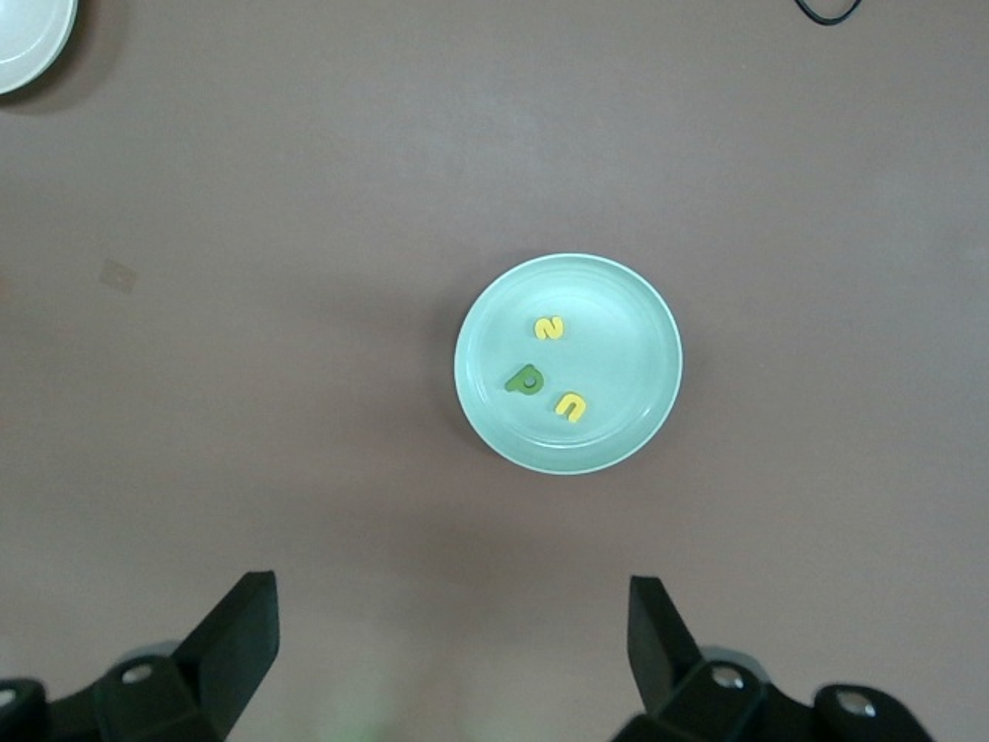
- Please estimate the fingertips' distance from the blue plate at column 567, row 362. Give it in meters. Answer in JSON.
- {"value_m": 0.389}
